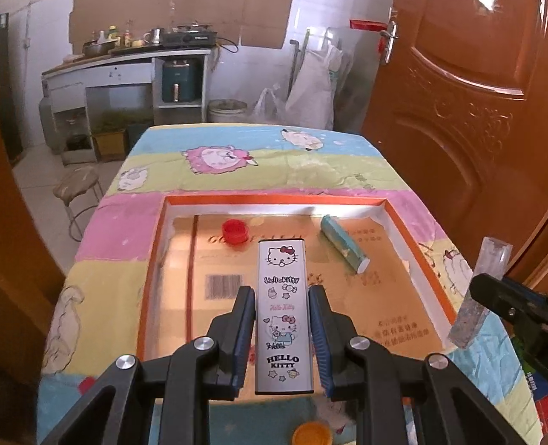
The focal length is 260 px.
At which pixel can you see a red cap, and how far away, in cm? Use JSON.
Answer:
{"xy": [235, 231], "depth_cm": 29.8}

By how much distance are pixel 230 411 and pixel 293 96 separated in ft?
5.219

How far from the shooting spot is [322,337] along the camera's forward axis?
0.274ft

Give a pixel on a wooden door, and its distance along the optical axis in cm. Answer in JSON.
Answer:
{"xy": [476, 98], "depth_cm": 47.0}

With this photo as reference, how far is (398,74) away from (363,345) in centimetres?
99.5

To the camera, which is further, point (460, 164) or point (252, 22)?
point (252, 22)

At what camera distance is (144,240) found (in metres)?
0.282

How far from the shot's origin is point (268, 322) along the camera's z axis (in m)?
0.112

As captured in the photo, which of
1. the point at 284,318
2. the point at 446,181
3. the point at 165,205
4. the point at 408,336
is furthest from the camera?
the point at 446,181

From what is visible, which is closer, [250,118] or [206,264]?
[206,264]

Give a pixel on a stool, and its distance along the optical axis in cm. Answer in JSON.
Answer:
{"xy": [76, 183], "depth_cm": 94.7}

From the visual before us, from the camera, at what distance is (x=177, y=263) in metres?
0.261

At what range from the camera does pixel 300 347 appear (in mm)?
105

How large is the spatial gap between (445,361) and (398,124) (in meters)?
0.939

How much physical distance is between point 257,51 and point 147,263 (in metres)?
1.952

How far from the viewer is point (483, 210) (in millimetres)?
498

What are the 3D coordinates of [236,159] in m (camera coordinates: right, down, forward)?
(-0.067, -0.110, 0.449)

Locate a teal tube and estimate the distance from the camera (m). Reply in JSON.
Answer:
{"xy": [344, 242], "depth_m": 0.289}

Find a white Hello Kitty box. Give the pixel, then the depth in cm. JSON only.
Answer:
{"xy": [283, 311], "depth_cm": 11.5}

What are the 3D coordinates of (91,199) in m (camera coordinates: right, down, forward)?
(-1.068, -0.135, 1.259)

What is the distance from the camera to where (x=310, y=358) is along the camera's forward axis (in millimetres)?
101

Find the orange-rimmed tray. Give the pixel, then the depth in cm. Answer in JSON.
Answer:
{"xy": [277, 200], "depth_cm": 32.8}

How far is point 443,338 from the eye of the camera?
0.220 meters
